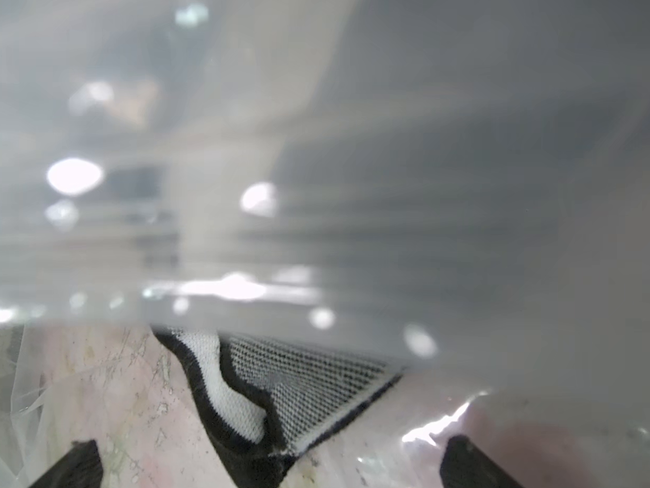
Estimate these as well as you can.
- Guess how far the spot at 605,339 is from the lens. I need it in mm.
- 95 mm.
- Along the viewing direction, how far away is the spot at 76,439, in mm?
- 328 mm.
- Does the spot at 612,277 fall at a range of less than 70 mm from the camera?
- No.
- How far from the spot at 76,439 is the spot at 431,351, in mm?
- 397 mm.
- How far away does the spot at 121,392 sit from the point where this was shot, in mm?
- 263 mm.
- What is the depth value of the spot at 588,380, in mm?
- 97 mm.
- the depth at the spot at 431,351, in mm?
- 119 mm.
- Taking 200 mm as the threshold, is the spot at 648,313 beyond it from the camera?
- No.
